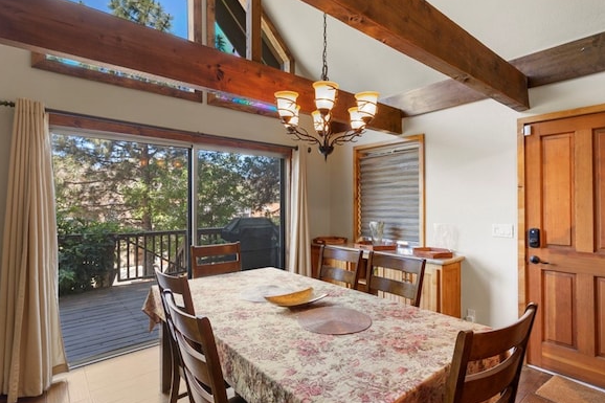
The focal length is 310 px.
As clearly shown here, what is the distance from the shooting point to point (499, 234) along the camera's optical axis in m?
2.86

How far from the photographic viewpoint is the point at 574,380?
7.96ft

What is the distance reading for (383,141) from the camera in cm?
393

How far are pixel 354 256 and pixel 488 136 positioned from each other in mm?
1776

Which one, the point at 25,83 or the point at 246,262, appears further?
the point at 246,262

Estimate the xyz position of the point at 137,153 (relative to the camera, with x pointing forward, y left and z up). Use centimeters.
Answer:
(308, 160, 47)

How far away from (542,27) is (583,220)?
5.16 feet

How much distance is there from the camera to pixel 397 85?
3705 mm

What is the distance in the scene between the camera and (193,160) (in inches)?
133

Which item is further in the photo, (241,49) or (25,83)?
(241,49)

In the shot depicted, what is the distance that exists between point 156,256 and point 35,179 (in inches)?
50.6

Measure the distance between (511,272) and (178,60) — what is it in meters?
3.20

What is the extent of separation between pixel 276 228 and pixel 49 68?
275 cm

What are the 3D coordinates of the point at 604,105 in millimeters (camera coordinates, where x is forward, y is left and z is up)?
(2299, -2249, 717)

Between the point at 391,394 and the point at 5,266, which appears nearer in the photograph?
the point at 391,394

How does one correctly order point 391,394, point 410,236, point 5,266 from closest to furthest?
point 391,394 → point 5,266 → point 410,236

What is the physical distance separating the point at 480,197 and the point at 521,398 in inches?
65.4

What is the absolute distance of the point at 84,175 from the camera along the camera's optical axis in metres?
2.84

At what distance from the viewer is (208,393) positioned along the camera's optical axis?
4.25 ft

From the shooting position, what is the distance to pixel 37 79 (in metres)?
2.51

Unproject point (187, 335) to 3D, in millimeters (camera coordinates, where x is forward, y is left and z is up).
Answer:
(1138, 413, -484)

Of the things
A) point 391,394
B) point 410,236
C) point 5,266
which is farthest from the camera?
point 410,236

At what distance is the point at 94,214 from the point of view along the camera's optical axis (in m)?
2.88
